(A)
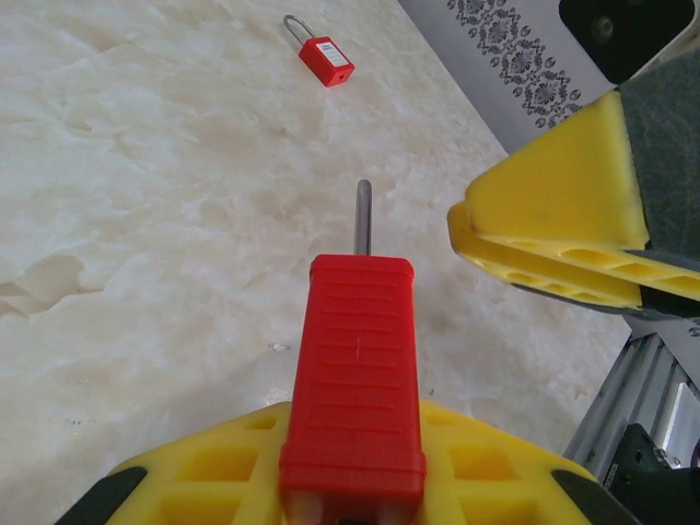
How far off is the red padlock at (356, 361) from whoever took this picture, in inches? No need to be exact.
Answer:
3
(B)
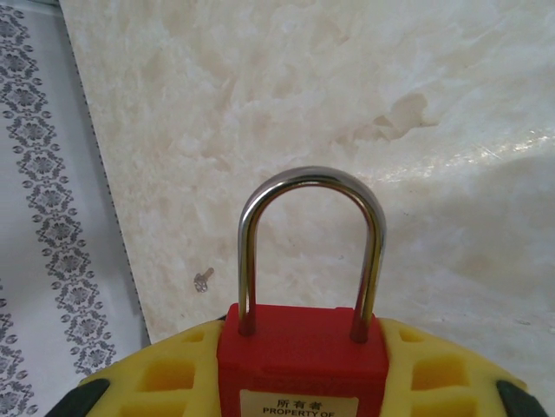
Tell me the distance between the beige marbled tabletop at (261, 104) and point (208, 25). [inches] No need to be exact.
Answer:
4
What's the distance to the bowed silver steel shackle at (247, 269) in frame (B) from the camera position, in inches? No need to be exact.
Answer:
3
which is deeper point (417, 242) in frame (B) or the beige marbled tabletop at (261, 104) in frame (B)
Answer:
beige marbled tabletop at (261, 104) in frame (B)
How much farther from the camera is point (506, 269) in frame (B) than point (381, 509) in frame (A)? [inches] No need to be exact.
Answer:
6
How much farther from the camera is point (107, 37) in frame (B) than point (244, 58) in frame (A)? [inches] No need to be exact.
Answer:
4
